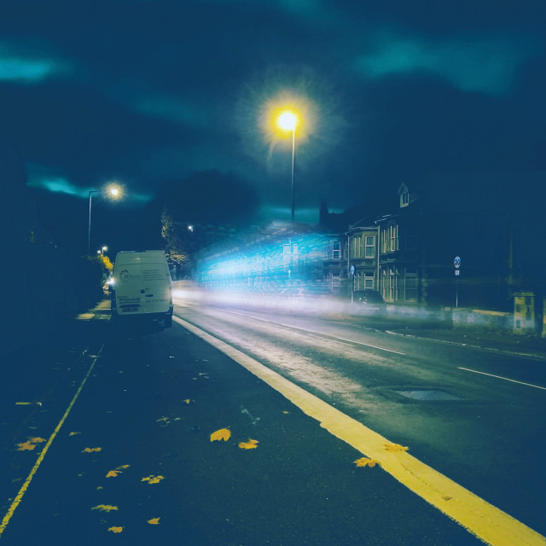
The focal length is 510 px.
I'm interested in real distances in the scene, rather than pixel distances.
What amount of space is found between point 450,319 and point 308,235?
41.7m

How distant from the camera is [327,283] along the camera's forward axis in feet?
195

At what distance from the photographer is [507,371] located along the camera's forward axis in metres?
11.1

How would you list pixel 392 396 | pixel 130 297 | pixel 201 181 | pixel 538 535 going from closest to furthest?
pixel 538 535, pixel 392 396, pixel 130 297, pixel 201 181

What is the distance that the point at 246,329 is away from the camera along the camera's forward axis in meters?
20.0

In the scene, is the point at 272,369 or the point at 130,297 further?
the point at 130,297

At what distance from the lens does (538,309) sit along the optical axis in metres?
17.4

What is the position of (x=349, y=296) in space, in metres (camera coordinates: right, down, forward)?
(6.20, 1.91, 41.38)

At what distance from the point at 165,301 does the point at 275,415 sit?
13852 millimetres

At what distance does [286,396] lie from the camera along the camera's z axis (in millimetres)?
8250

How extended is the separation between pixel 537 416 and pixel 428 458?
108 inches

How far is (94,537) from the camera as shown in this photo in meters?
3.68

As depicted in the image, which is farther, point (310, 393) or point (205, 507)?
point (310, 393)

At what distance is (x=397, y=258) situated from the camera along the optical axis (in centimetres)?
4384

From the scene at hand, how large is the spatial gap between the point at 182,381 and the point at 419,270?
35797mm

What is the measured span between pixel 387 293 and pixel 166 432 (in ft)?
138

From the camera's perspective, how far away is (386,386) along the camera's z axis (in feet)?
30.2

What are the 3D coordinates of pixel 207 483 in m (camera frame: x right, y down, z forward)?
(-0.60, 1.92, 4.66)

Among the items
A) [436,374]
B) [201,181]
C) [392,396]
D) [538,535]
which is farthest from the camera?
[201,181]

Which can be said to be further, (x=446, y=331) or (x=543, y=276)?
(x=543, y=276)

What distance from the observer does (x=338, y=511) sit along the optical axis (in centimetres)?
408

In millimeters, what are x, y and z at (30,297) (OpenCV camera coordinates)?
(-7933, 795, 16641)

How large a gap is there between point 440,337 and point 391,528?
15.6 m
